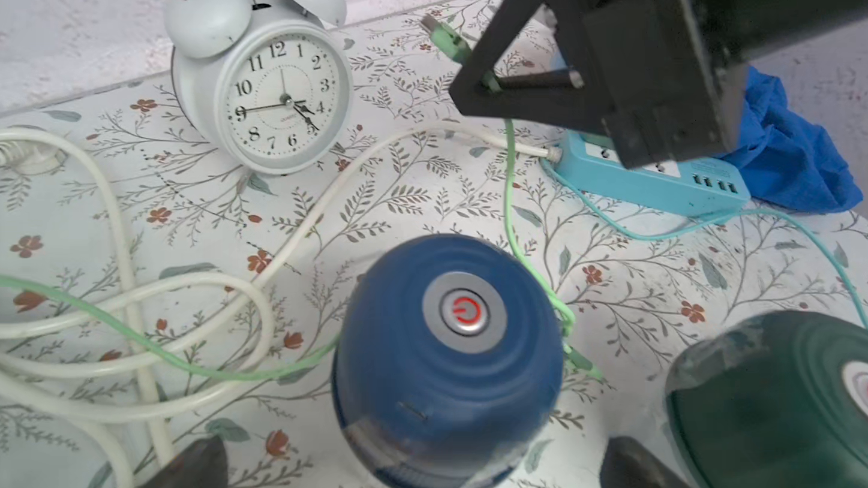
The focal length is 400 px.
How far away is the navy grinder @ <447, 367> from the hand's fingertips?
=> Approx. 3.2cm
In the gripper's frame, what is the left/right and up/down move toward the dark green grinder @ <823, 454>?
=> 13.3cm to the right / 3.4cm down
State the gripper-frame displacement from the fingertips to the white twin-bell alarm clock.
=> 9.6cm to the left / 5.4cm up / 19.1cm forward
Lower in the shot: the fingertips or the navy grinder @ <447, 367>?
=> The fingertips
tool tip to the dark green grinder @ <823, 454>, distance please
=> Approx. 14.0cm
